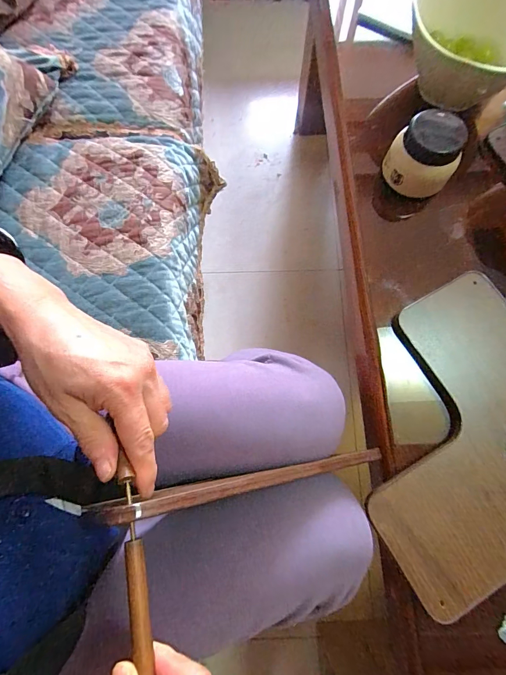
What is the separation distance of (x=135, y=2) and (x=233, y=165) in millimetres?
414

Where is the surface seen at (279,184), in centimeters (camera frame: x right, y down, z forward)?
(7.9, -45.7, 101.8)

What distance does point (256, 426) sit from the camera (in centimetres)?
33.8

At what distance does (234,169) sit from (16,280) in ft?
2.971

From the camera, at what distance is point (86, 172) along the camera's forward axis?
21.58 inches

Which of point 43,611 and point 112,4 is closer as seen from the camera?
point 43,611

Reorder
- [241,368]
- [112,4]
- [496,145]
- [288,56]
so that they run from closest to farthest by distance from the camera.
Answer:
1. [241,368]
2. [496,145]
3. [112,4]
4. [288,56]

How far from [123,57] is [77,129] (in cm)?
17.2

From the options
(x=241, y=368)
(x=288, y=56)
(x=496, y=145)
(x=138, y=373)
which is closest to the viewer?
(x=138, y=373)

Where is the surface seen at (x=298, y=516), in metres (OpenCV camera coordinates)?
(0.041, 0.161, 0.307)

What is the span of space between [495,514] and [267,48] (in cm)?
150.5

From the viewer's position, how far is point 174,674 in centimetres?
18.6

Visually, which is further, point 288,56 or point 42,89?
point 288,56

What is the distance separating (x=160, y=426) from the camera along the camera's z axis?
0.254m

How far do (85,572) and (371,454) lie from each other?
27.8 centimetres

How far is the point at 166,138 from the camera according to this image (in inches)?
23.14

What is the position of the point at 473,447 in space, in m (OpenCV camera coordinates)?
(0.229, 0.115, 0.354)

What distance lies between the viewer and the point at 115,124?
1.944ft

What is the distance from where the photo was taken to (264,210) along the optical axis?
991mm

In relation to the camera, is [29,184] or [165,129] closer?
[29,184]

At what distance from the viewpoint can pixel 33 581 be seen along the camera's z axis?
25.6 cm

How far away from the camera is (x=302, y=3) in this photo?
120.1 centimetres

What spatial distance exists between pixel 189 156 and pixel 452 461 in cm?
61.4
